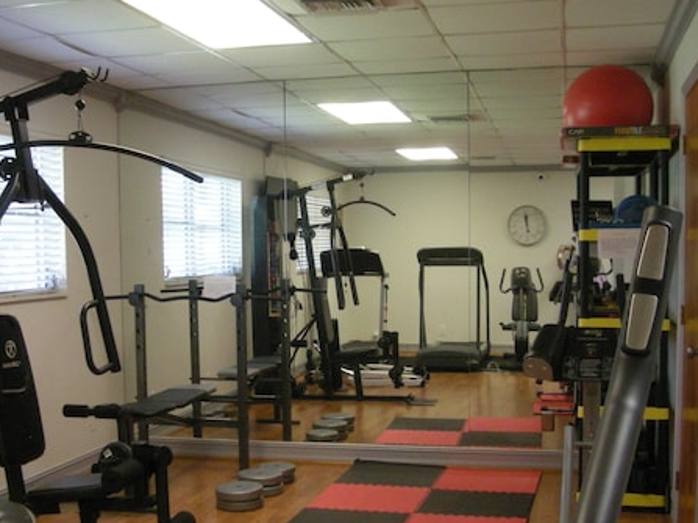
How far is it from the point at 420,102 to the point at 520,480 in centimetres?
242

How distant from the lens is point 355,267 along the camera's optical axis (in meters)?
5.89

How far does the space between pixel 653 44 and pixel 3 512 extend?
445 centimetres

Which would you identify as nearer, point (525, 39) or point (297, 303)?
point (525, 39)

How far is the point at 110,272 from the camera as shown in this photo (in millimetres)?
5630

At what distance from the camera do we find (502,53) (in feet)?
16.0

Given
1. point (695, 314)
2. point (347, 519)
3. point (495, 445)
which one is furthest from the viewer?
point (495, 445)

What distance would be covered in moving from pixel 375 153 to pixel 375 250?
3.01ft

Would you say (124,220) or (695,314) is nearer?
(695,314)

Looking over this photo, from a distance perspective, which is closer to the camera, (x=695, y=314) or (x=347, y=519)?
(x=695, y=314)

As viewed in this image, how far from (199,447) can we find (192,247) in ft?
4.60

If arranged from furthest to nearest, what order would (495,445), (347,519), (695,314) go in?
(495,445), (347,519), (695,314)

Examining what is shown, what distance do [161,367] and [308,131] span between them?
1930 millimetres

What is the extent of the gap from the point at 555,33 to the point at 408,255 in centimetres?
186

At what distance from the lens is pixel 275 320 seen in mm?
5862

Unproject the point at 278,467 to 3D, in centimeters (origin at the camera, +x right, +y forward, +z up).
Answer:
(-40, 495, -117)

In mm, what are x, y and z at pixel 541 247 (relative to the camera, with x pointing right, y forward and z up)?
(1371, 6414, 98)

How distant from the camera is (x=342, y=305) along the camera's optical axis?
5.95 meters

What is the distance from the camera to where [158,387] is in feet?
19.0

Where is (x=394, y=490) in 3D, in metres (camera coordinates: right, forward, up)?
(0.24, 4.73, -1.24)

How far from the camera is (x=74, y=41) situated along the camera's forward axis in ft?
14.2

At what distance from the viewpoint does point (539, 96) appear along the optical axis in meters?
5.65

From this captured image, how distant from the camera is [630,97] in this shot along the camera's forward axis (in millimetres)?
4250
